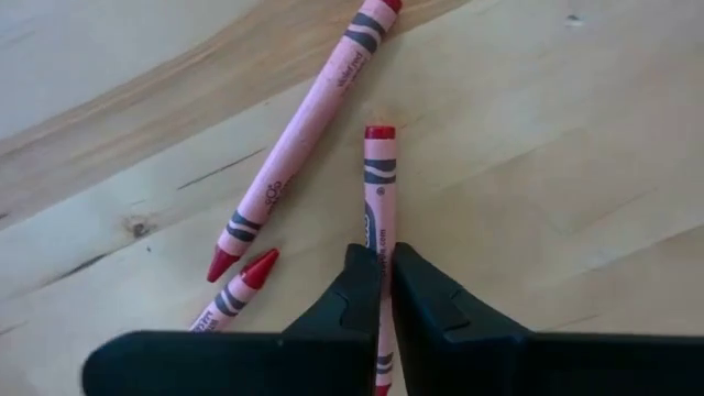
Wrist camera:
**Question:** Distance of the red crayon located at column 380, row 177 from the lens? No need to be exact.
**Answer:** The red crayon located at column 380, row 177 sits about 9 cm away.

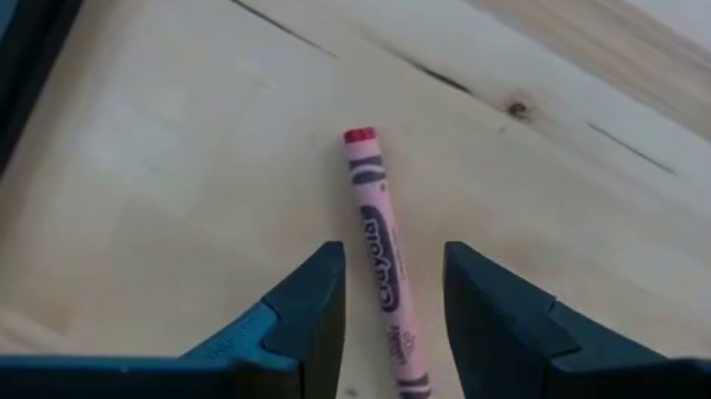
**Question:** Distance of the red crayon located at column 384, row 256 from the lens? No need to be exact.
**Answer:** The red crayon located at column 384, row 256 sits about 12 cm away.

